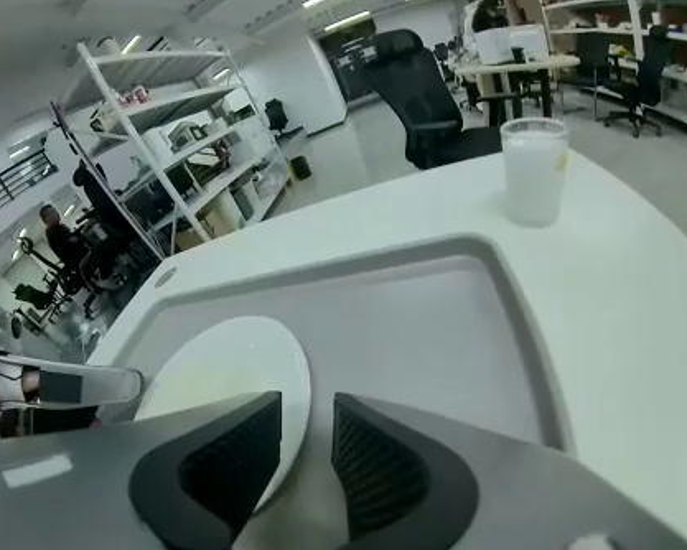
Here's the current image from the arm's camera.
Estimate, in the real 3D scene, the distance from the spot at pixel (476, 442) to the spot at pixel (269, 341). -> 123mm
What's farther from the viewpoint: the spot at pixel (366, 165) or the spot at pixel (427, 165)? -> The spot at pixel (366, 165)
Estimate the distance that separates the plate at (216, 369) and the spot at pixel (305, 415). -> 79mm
